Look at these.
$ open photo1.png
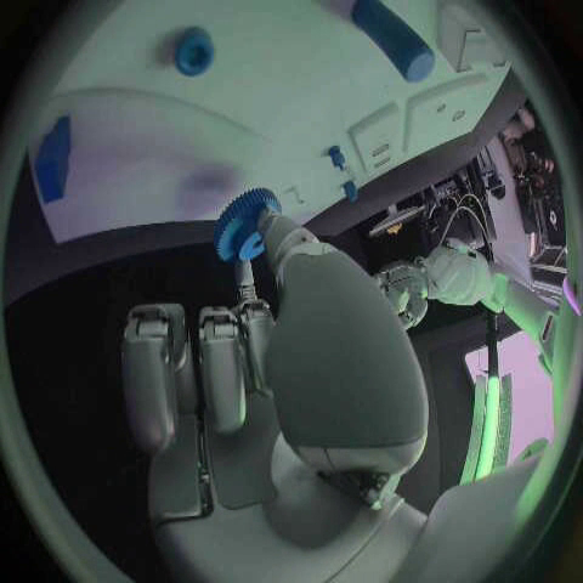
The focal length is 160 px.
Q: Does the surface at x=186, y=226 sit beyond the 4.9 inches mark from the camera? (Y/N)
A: Y
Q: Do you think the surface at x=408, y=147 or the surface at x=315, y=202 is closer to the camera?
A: the surface at x=408, y=147
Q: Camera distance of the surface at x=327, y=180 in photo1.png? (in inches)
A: 8 inches
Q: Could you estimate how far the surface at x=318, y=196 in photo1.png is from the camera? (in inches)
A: 10 inches
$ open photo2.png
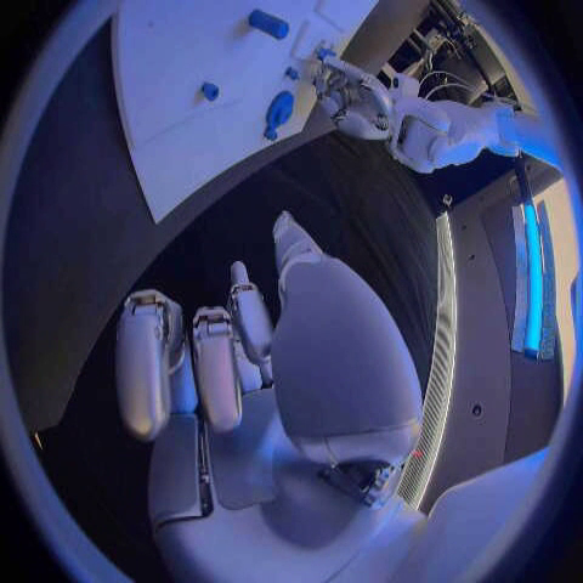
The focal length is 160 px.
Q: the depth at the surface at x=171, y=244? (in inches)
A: 10 inches
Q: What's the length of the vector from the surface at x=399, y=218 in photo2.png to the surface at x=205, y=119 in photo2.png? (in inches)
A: 61 inches
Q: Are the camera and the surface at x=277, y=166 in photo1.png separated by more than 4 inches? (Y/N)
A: Y
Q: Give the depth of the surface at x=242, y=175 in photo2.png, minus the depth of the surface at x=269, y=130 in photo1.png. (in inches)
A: 9 inches
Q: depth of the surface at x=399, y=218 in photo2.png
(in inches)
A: 47 inches
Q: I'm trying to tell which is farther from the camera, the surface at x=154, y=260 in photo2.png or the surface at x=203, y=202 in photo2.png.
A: the surface at x=203, y=202 in photo2.png
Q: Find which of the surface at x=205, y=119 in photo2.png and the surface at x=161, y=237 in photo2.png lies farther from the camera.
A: the surface at x=161, y=237 in photo2.png
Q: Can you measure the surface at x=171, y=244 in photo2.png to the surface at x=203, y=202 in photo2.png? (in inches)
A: 3 inches
